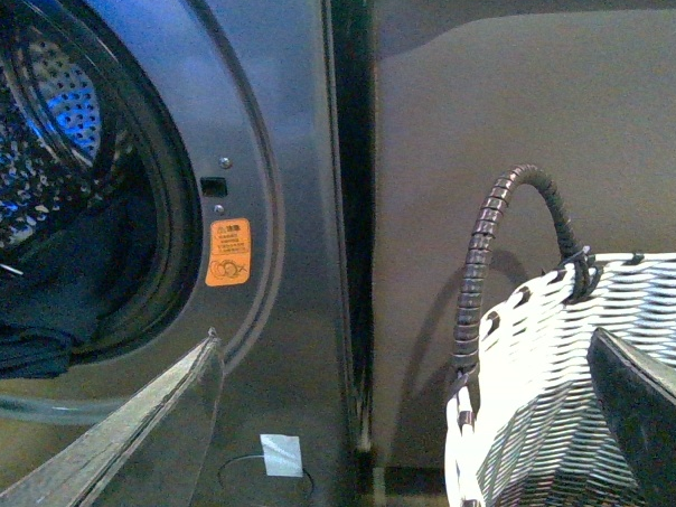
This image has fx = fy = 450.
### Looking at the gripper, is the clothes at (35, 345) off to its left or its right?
That's left.

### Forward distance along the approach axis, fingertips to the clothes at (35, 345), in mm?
Around 228mm to go.

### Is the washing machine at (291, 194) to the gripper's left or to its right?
Confirmed: left.

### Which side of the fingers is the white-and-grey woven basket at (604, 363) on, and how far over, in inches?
Estimate: 1.7in to the right.

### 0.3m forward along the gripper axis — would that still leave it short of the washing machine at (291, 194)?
Nope.

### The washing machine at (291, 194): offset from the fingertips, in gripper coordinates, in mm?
Shift 56mm to the left, 58mm down and 215mm forward.

